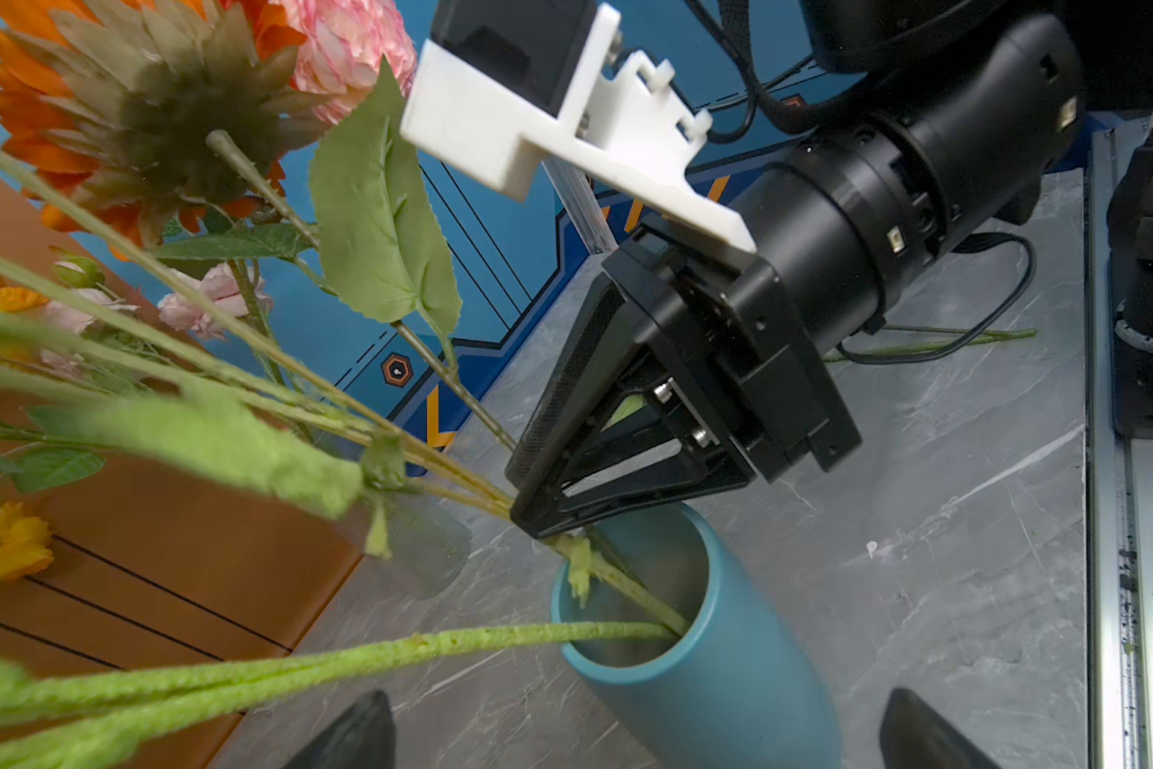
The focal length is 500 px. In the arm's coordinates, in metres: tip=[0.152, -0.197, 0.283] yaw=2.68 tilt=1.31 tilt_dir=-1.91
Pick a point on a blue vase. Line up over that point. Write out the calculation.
Blue vase: pixel (724, 700)
Where the gripper would land: below the image
Error right in the image ≈ -0.008 m
Error up in the image ≈ 0.037 m
Image right, in the arm's axes = (cos(yaw), sin(yaw)) = (cos(2.68), sin(2.68)) = (-0.895, 0.445)
Image up, in the arm's axes = (-sin(yaw), cos(yaw)) = (-0.445, -0.895)
Move = error right * image right + error up * image up = -0.008 * (-0.895, 0.445) + 0.037 * (-0.445, -0.895) = (-0.009, -0.037) m
Goal = tip + move = (0.152, -0.197) + (-0.009, -0.037) = (0.143, -0.234) m
Distance to move = sqrt((-0.009)^2 + (-0.037)^2) = 0.038 m
Lined up before the move (within 0.02 m)? 0.038 >= 0.02, so no
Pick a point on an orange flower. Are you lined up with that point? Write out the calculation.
Orange flower: pixel (122, 72)
Where the gripper would land: below the image
Error right in the image ≈ -0.117 m
Error up in the image ≈ 0.155 m
Image right, in the arm's axes = (cos(yaw), sin(yaw)) = (cos(2.68), sin(2.68)) = (-0.895, 0.445)
Image up, in the arm's axes = (-sin(yaw), cos(yaw)) = (-0.445, -0.895)
Move = error right * image right + error up * image up = -0.117 * (-0.895, 0.445) + 0.155 * (-0.445, -0.895) = (0.036, -0.191) m
Goal = tip + move = (0.152, -0.197) + (0.036, -0.191) = (0.188, -0.388) m
Distance to move = sqrt(0.036^2 + (-0.191)^2) = 0.194 m
Lined up (within 0.02 m)? 0.194 >= 0.02, so no
